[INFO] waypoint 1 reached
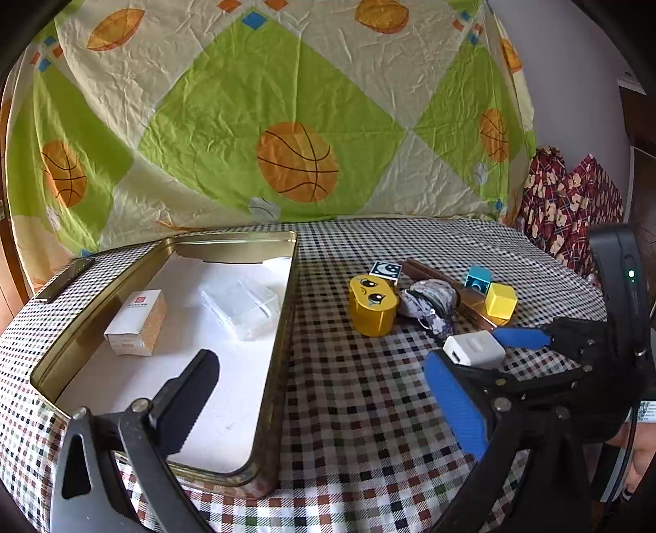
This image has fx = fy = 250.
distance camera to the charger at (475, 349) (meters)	0.17
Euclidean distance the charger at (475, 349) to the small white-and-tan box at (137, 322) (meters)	0.29
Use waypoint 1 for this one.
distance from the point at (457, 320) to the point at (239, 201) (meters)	0.41
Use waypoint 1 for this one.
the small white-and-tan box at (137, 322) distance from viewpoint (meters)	0.17
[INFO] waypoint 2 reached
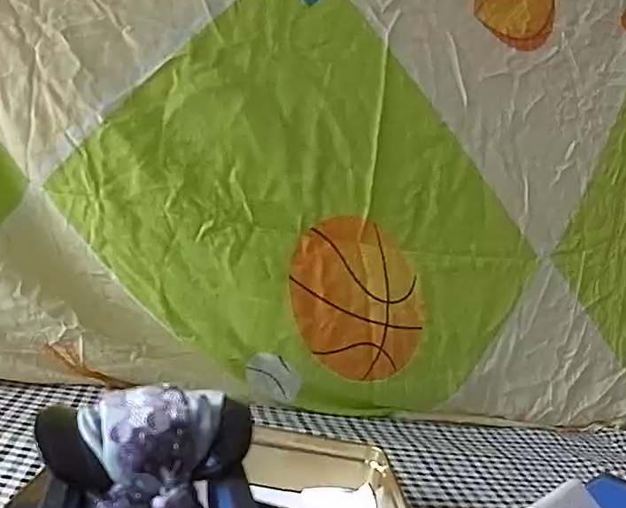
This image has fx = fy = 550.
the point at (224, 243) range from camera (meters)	0.49
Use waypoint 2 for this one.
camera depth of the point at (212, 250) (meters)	0.48
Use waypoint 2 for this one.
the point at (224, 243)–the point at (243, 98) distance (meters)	0.13
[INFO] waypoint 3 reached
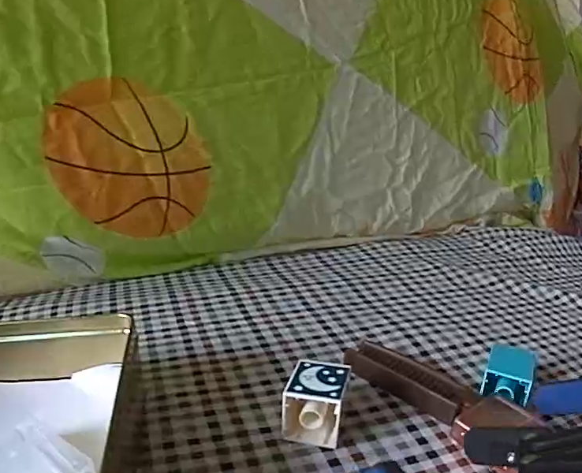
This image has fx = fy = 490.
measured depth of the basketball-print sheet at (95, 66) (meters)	0.39
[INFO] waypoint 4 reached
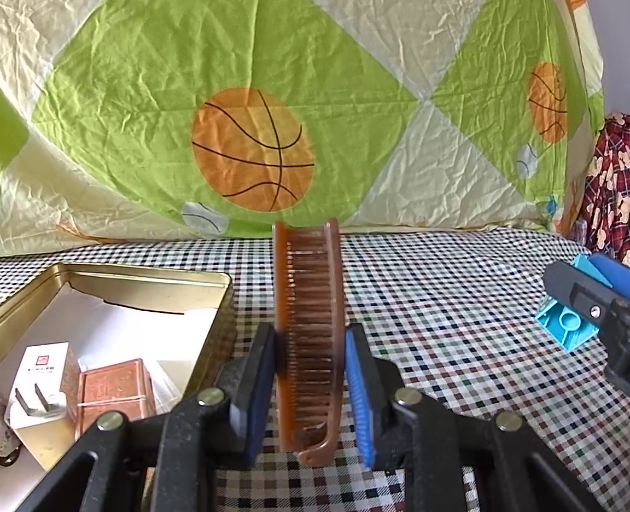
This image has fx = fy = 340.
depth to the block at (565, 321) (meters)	0.14
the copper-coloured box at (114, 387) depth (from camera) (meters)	0.15
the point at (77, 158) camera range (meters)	0.34
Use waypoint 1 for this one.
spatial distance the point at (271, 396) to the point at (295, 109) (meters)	0.44
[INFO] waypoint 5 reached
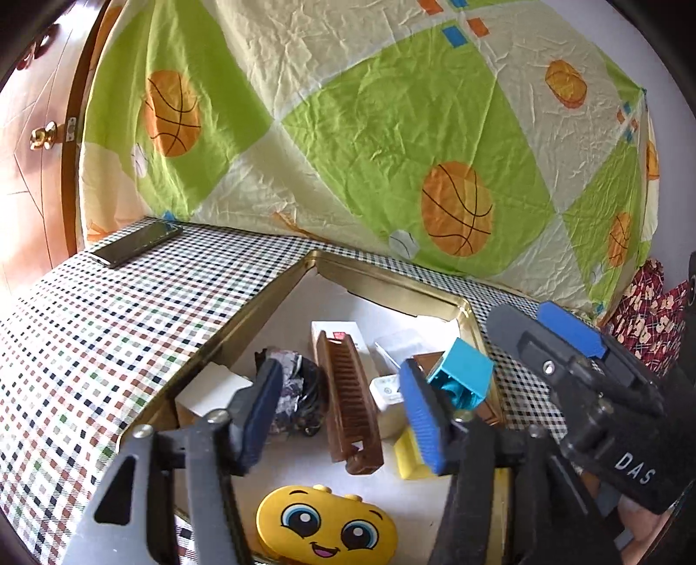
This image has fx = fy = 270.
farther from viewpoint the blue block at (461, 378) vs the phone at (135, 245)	phone
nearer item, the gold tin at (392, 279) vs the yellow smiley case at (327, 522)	yellow smiley case
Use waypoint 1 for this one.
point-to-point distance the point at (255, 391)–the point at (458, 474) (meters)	0.15
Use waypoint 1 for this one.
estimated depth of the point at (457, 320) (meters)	0.24
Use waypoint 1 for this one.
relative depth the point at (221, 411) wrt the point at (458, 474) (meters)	0.04
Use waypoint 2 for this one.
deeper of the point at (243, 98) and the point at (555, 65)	point at (555, 65)
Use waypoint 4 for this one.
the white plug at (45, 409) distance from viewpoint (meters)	0.11
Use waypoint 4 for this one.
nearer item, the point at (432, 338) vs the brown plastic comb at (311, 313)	brown plastic comb at (311, 313)
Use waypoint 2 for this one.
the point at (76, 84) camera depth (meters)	0.43
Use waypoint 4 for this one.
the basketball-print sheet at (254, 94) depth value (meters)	0.36
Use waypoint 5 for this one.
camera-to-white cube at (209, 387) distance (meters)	0.12
